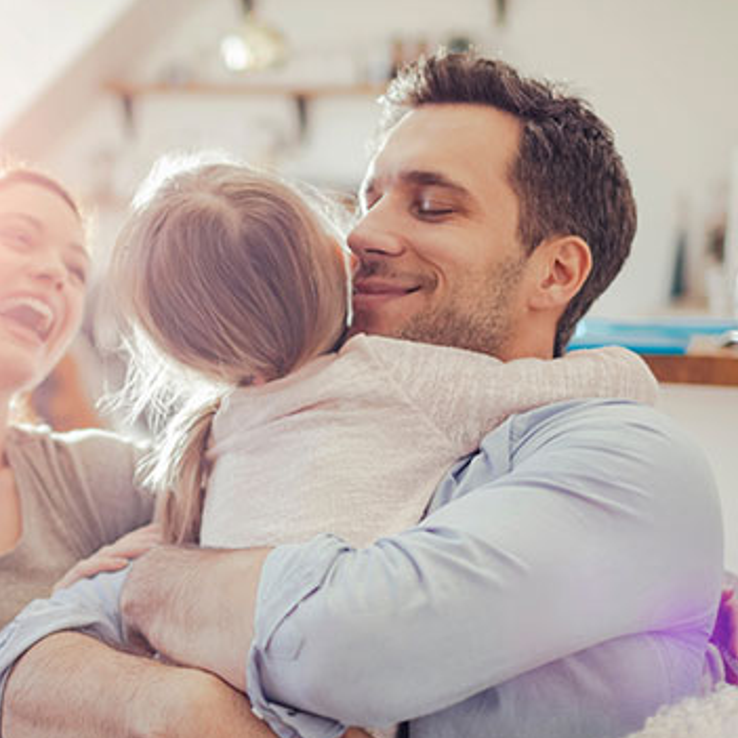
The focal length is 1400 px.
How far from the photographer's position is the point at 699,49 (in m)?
5.52

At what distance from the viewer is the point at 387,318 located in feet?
4.42

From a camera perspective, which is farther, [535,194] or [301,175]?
[301,175]

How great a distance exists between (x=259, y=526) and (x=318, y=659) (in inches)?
8.4

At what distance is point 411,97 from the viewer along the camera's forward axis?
1.48m

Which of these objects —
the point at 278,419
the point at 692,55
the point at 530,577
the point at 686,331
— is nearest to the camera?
the point at 530,577

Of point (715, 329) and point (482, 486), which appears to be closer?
point (482, 486)

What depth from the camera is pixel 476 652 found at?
3.30 feet

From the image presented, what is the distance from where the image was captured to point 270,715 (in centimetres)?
105

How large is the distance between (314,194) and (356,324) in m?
0.19

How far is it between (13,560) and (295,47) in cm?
463

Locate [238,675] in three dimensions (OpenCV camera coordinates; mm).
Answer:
(-102, 240, 1081)

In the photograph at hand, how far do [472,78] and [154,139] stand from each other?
484cm

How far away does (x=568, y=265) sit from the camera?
4.61 ft

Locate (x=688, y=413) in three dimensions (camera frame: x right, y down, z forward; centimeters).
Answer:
(51, 7, 227)

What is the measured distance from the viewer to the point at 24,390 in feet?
5.64

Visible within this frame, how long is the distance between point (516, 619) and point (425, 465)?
0.84 ft

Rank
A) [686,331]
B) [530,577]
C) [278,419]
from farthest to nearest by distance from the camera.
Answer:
[686,331]
[278,419]
[530,577]

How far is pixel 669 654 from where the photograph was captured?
3.73ft

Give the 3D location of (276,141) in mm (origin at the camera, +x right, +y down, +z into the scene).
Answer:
(-394, -963, 5941)

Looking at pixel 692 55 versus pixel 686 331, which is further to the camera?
pixel 692 55

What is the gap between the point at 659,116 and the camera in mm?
5544

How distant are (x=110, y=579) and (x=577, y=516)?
47cm
